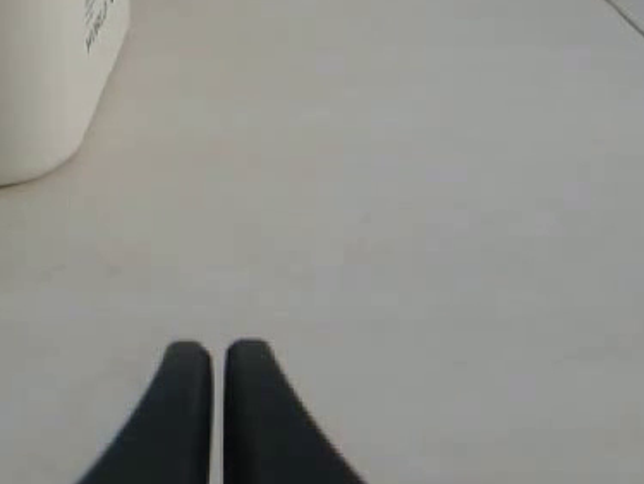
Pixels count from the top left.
Is the gap between the camera and point [7, 60] smaller than 30 in? yes
Checking: how far is point [555, 448] from my camera right now? 13.3 in
Find the distance between point [232, 186] and the camera. 17.9 in
Can you tell how far point [359, 438] is from the camera? 13.1 in
At what distance from the camera does point [522, 388] appear? 14.2 in
So how far is point [232, 186] from point [522, 388]? 7.2 in
Hey, which is nearer the camera, point [486, 124] or point [459, 447]? point [459, 447]
What's the distance between point [459, 447] and point [555, 448]? 1.4 in
